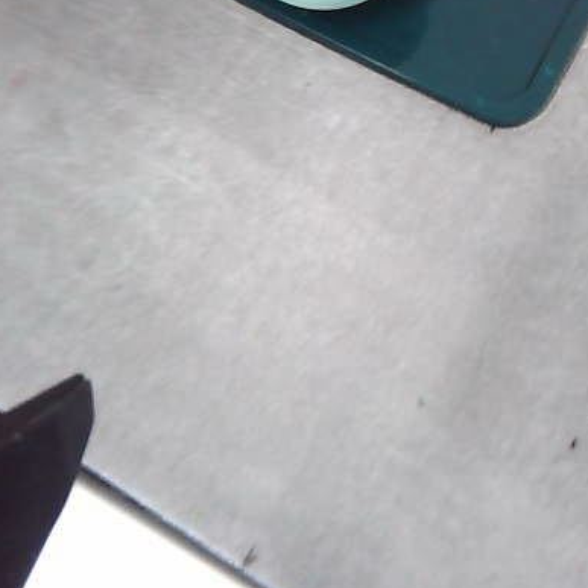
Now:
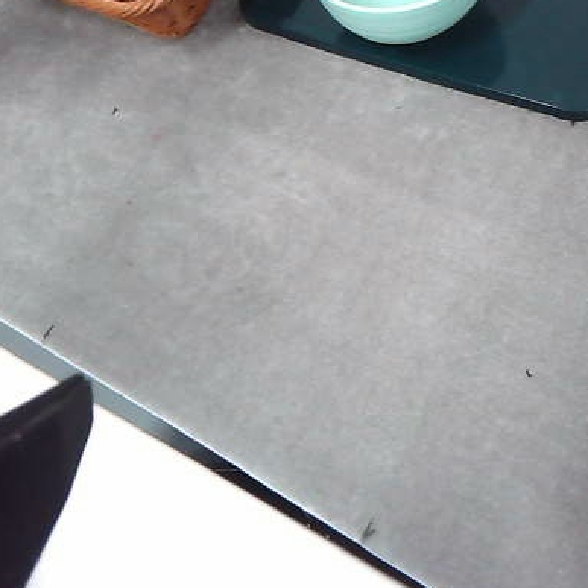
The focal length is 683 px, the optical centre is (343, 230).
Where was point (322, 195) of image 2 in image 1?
[217, 182]
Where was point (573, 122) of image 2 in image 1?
[492, 128]
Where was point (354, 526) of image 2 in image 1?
[235, 551]
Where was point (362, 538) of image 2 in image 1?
[243, 563]
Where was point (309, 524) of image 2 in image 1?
[188, 545]
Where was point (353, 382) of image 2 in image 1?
[241, 401]
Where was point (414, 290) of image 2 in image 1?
[312, 305]
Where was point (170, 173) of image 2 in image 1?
[35, 133]
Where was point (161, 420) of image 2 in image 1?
hidden
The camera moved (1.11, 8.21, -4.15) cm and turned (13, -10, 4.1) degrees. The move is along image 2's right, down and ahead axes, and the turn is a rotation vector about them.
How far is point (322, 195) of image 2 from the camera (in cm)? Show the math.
In image 1: (217, 182)
Lens distortion: small
With the camera's turn undone = (217, 182) rotated by (-13, 10, -4.1) degrees = (340, 343)
Shift in y = 343 − 195 = 148 px
Pixels from centre = 343 − 230 = 113 px
Depth = (focal length × move down − pixels from centre × move ahead) ÷ shift = (683 × 8.21 − 113 × (-4.15)) ÷ 148 = (5607.43 − (-468.95)) ÷ 148 = 6076.38 ÷ 148 = 41.1 cm
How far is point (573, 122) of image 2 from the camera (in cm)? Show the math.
In image 1: (492, 128)
Lens distortion: small
With the camera's turn undone = (492, 128) rotated by (-13, 10, -4.1) degrees = (619, 268)
Shift in y = 268 − 122 = 146 px
Pixels from centre = 268 − 230 = 38 px
Depth = (focal length × move down − pixels from centre × move ahead) ÷ shift = (683 × 8.21 − 38 × (-4.15)) ÷ 146 = (5607.43 − (-157.7)) ÷ 146 = 5765.13 ÷ 146 = 39.5 cm
